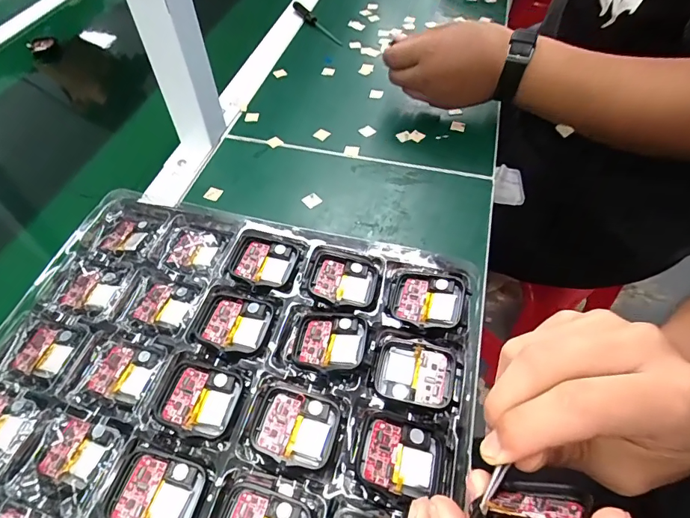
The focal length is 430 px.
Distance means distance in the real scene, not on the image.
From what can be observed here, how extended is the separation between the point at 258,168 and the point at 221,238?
0.516ft

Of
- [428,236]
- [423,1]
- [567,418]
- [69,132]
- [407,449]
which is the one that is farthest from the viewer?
[69,132]

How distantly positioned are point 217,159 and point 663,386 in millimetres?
419

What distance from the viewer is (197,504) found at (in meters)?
0.208

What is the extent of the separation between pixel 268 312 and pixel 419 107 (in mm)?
348

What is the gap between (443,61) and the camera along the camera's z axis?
1.395 feet

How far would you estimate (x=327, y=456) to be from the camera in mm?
219

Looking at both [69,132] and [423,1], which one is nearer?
[423,1]

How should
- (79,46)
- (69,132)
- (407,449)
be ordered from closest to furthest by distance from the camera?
(407,449), (79,46), (69,132)

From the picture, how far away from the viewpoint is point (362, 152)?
46.5 cm

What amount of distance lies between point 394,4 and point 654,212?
531 millimetres

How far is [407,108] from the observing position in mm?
524

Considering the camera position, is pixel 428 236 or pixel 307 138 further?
pixel 307 138

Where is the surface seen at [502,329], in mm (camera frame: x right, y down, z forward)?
(434, 195, 1212)

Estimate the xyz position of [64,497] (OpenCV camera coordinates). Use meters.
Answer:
(-0.142, 0.121, 0.211)

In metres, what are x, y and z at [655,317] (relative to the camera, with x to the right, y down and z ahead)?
(0.868, 0.163, 1.253)

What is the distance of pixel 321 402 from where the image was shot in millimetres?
234

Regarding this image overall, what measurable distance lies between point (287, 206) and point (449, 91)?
8.42 inches

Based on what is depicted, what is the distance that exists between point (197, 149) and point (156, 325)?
0.253 metres

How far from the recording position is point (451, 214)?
41.1cm

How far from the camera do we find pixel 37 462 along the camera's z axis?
0.223 m

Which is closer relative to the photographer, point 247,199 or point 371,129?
point 247,199

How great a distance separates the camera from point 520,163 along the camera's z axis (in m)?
0.627
